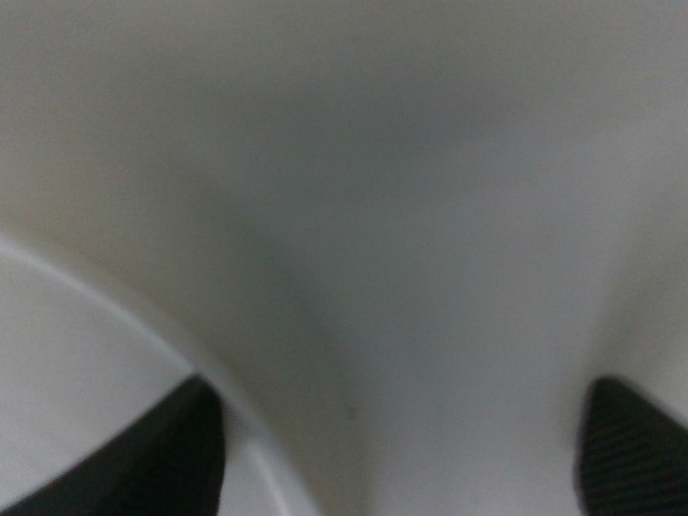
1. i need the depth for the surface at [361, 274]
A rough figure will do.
11cm.
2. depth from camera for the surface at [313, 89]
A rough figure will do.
10cm.
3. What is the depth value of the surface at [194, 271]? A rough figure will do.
11cm.
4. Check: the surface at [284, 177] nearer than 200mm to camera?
Yes.
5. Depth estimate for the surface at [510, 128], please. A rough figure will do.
11cm.
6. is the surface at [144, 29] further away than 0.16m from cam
No.
